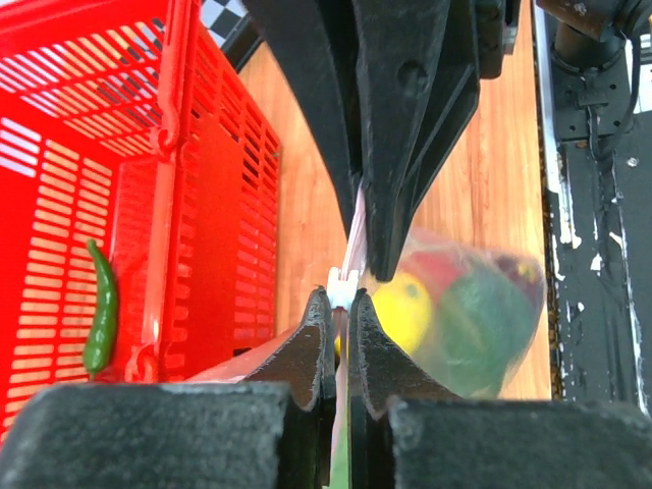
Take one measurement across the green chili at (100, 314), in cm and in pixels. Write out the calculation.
Physical size: about 14.4 cm
Edges: (99, 371), (102, 254)
Size in the image = sqrt((102 - 99)^2 + (371 - 254)^2) = 117 px
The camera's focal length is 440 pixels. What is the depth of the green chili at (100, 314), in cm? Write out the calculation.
Depth = focal length * physical size / size in the image = 440 * 14.4 / 117 = 54.2 cm
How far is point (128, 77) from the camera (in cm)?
44.4
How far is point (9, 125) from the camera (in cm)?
48.3
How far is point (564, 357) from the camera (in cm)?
41.1
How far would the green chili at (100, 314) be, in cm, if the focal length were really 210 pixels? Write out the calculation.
Depth = focal length * physical size / size in the image = 210 * 14.4 / 117 = 25.8 cm
